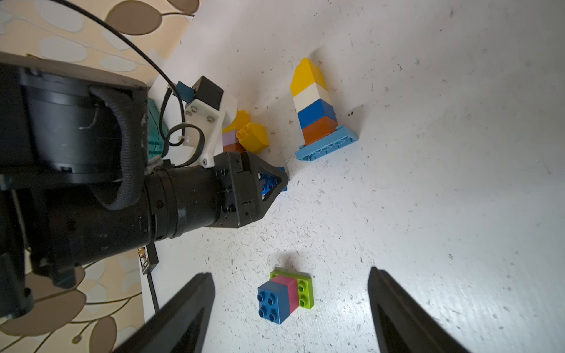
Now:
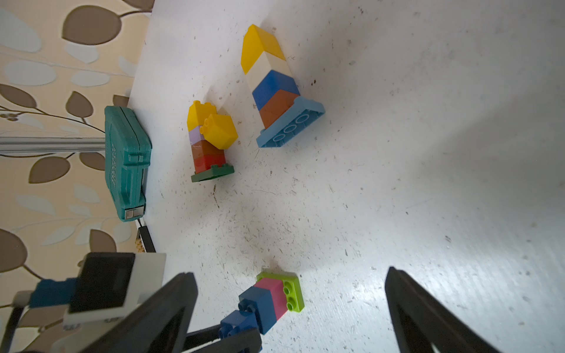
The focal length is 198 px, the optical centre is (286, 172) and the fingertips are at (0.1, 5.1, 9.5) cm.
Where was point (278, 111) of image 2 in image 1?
[321, 133]
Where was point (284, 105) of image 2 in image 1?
[327, 129]
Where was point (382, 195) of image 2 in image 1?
[400, 215]
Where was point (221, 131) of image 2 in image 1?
[256, 139]
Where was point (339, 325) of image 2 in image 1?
[345, 323]
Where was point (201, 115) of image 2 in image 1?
[238, 121]
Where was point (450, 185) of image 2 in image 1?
[456, 214]
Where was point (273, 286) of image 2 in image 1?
[289, 283]
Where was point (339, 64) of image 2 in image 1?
[376, 104]
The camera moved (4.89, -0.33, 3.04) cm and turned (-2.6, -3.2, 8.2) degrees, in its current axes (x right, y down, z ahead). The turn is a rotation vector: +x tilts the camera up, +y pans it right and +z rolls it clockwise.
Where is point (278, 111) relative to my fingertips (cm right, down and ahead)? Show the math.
Same point in image 1: (321, 133)
Lens distortion: small
Corrected for the turn = (321, 133) rotated by (2.6, 3.2, -8.2) degrees = (326, 118)
Parallax in x = 326 - 278 = 48 px
Pixels from centre = 326 - 286 = 40 px
Depth = (focal length * move right - pixels from centre * move ahead) / parallax = (198 * 4.89 - 40 * 3.04) / 48 = (968.22 - 121.6) / 48 = 846.62 / 48 = 17.6 cm
Right of the camera ≈ -0.7 cm
Down from the camera ≈ -5.1 cm
From the fingertips = (right, down, depth) - fingertips = (-0.7, -5.1, 17.6) - (0.1, 5.1, 9.5) = (-0.8, -10.2, 8.1) cm
Between the fingers? no
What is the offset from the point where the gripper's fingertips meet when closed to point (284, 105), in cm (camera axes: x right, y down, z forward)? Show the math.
Same point in image 1: (327, 129)
Lens distortion: small
Corrected for the turn = (327, 129) rotated by (2.6, 3.2, -8.2) degrees = (332, 113)
Parallax in x = 332 - 284 = 48 px
Pixels from centre = 332 - 286 = 46 px
Depth = (focal length * move right - pixels from centre * move ahead) / parallax = (198 * 4.89 - 46 * 3.04) / 48 = (968.22 - 139.84) / 48 = 828.38 / 48 = 17.3 cm
Right of the camera ≈ -0.2 cm
Down from the camera ≈ -5.5 cm
From the fingertips = (right, down, depth) - fingertips = (-0.2, -5.5, 17.3) - (0.1, 5.1, 9.5) = (-0.3, -10.6, 7.8) cm
Between the fingers? no
